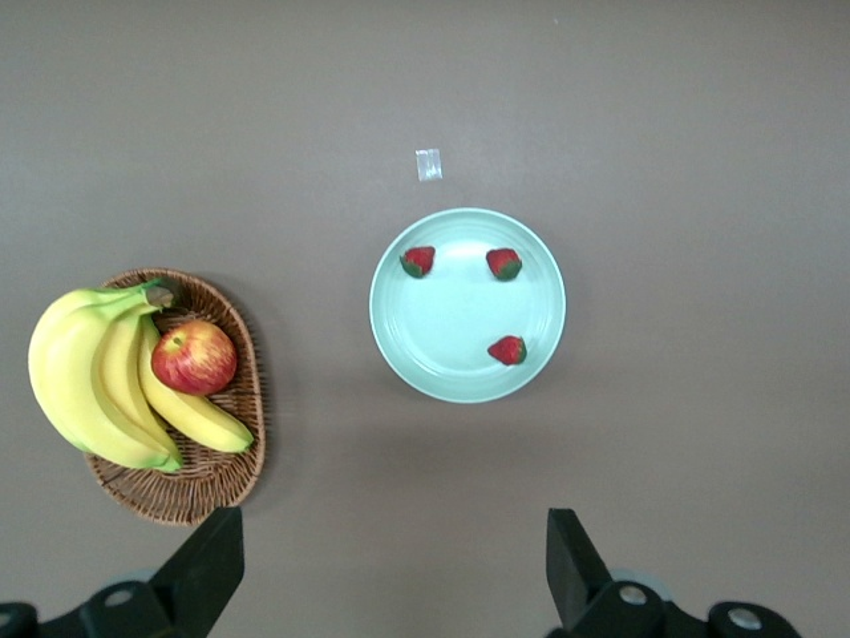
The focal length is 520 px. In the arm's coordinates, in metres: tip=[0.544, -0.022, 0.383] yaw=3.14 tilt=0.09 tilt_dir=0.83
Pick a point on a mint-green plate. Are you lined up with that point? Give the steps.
Mint-green plate: pixel (438, 322)
Spot straight below the gripper: (440, 328)
Error right in the image ≈ -0.002 m
Error up in the image ≈ 0.006 m
Image right, in the arm's axes = (cos(yaw), sin(yaw)) = (cos(3.14), sin(3.14)) = (-1.000, 0.002)
Image up, in the arm's axes = (-sin(yaw), cos(yaw)) = (-0.002, -1.000)
Move = error right · image right + error up · image up = -0.002 · (-1.000, 0.002) + 0.006 · (-0.002, -1.000) = (0.002, -0.006) m
Target = tip + move = (0.544, -0.022) + (0.002, -0.006) = (0.546, -0.028) m
Distance to move = √(0.002² + (-0.006)²) = 0.006 m
Lined up (within 0.02 m)? 0.006 < 0.02, so yes
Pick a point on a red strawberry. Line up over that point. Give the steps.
Red strawberry: pixel (509, 348)
Spot straight below the gripper: (440, 328)
Error right in the image ≈ 0.069 m
Error up in the image ≈ -0.018 m
Image right, in the arm's axes = (cos(yaw), sin(yaw)) = (cos(3.14), sin(3.14)) = (-1.000, 0.002)
Image up, in the arm's axes = (-sin(yaw), cos(yaw)) = (-0.002, -1.000)
Move = error right · image right + error up · image up = 0.069 · (-1.000, 0.002) + (-0.018) · (-0.002, -1.000) = (-0.069, 0.018) m
Target = tip + move = (0.544, -0.022) + (-0.069, 0.018) = (0.475, -0.004) m
Distance to move = √((-0.069)² + 0.018²) = 0.071 m
Already lined up (within 0.02 m)? 0.071 ≥ 0.02, so no
